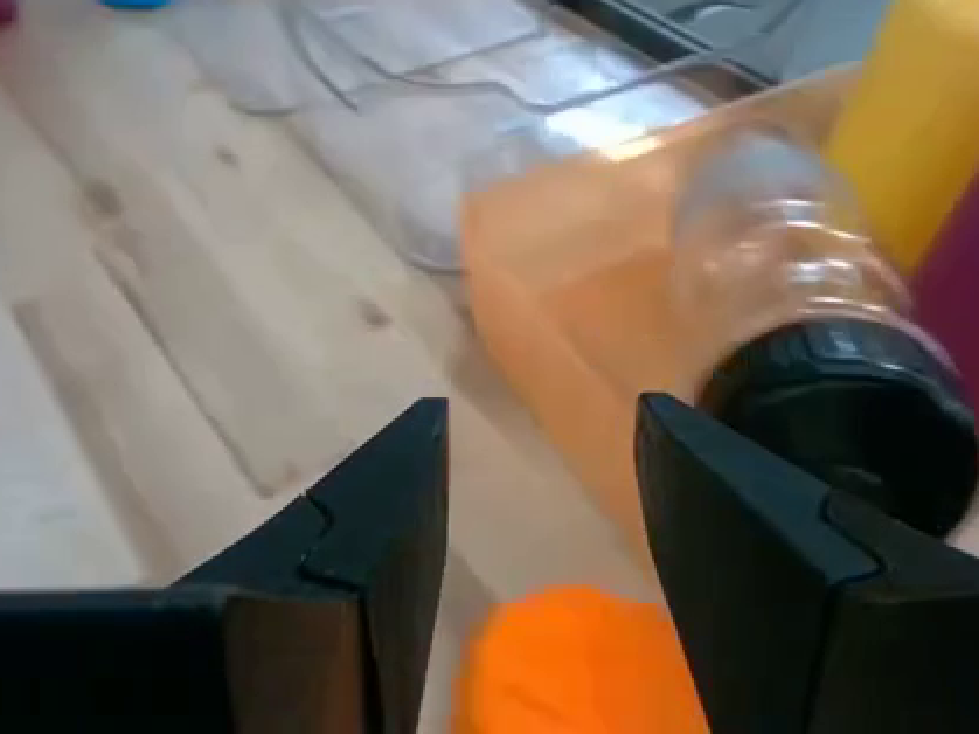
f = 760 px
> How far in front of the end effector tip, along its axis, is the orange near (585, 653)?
Around 5.5 centimeters to go.
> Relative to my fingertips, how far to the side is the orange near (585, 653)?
From here, 1.6 centimeters to the right.
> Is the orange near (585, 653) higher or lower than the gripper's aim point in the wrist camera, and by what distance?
Looks like 9.4 centimeters down.
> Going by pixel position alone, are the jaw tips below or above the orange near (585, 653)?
The jaw tips appear above the orange near (585, 653) in the picture.
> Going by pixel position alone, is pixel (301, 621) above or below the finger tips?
Pixel (301, 621) appears below the finger tips in the image.
